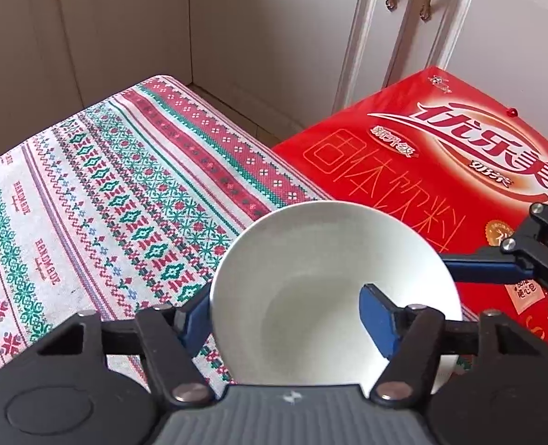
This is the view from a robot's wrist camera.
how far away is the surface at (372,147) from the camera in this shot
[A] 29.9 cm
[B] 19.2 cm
[A]
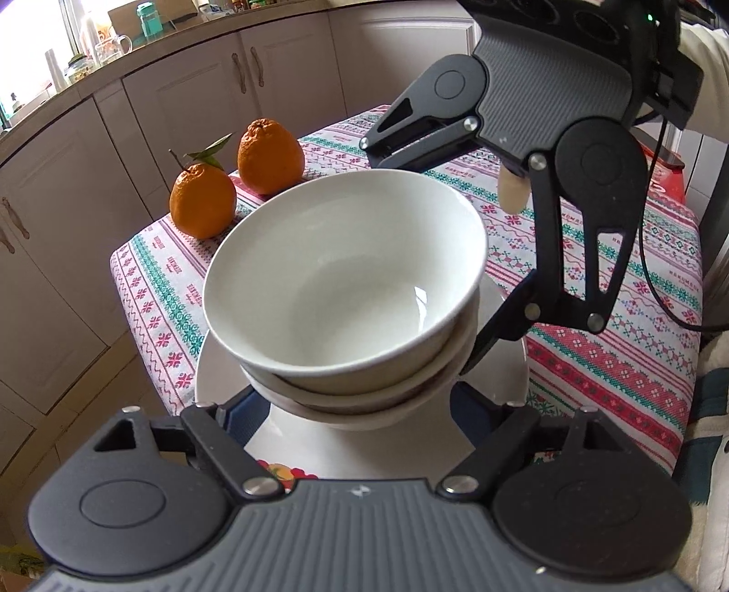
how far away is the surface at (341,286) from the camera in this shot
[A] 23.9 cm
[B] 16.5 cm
[B]
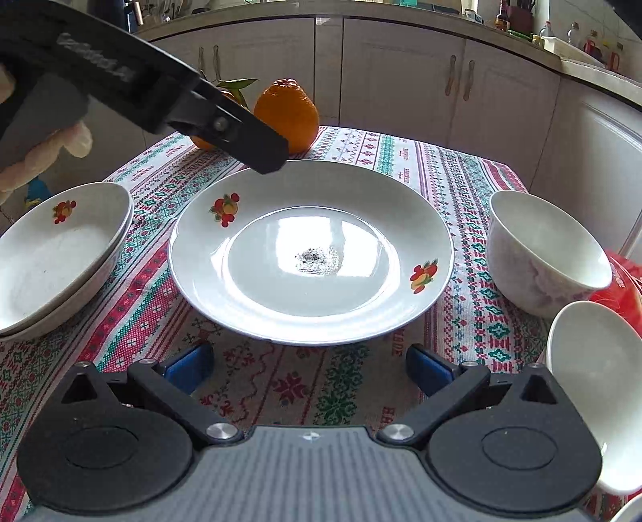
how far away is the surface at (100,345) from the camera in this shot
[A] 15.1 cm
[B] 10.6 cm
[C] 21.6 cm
[A]
